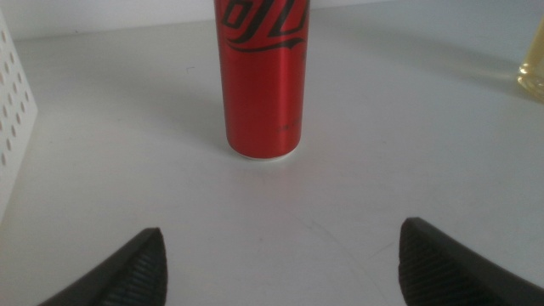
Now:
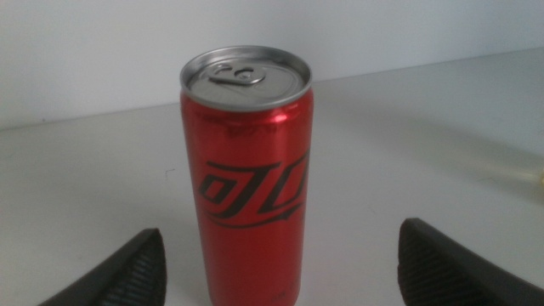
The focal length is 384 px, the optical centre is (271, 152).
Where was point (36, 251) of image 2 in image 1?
[82, 115]
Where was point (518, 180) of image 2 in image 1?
[495, 78]
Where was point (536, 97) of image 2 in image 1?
[522, 22]
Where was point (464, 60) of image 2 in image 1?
out of view
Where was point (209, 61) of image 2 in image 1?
out of view
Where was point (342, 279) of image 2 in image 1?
[336, 137]
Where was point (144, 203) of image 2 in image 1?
[169, 88]
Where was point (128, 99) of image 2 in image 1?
[151, 16]
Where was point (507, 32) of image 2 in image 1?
out of view
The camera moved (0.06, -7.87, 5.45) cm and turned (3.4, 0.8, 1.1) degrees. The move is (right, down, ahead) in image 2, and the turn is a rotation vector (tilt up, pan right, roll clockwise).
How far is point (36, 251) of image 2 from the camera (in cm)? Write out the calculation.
In image 1: (82, 115)
Lens distortion: small
Corrected for the turn = (82, 115) rotated by (-3.4, -0.8, -1.1) degrees = (76, 141)
Disparity in y = 141 - 251 = -110 px
Pixels from centre = 141 - 152 = -11 px
Depth = (focal length × move down - pixels from centre × move ahead) / disparity = (384 × (-7.87) - (-11) × 5.45) / (-110) = (-3022.08 - (-59.95)) / (-110) = -2962.13 / (-110) = 26.9 cm
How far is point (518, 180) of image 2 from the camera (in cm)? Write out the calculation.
In image 1: (495, 78)
Lens distortion: small
Corrected for the turn = (495, 78) rotated by (-3.4, -0.8, -1.1) degrees = (485, 98)
Disparity in y = 98 - 180 = -82 px
Pixels from centre = 98 - 152 = -54 px
Depth = (focal length × move down - pixels from centre × move ahead) / disparity = (384 × (-7.87) - (-54) × 5.45) / (-82) = (-3022.08 - (-294.3)) / (-82) = -2727.78 / (-82) = 33.3 cm
